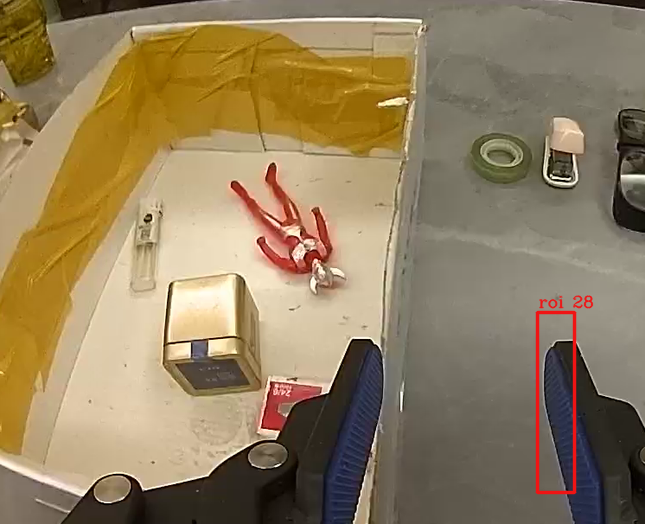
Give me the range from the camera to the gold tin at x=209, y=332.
11.0 inches
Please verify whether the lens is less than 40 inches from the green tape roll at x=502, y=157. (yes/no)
Yes
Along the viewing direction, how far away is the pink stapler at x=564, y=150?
13.8 inches
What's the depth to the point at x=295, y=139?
16.4 inches
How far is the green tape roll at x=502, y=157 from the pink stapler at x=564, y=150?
2.2 inches
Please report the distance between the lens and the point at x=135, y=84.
14.9 inches
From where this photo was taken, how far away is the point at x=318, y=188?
15.8 inches
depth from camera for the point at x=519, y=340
11.9 inches
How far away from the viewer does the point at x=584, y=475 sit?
3.0 inches
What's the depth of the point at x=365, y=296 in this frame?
13.3 inches
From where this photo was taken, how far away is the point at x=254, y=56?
14.1 inches
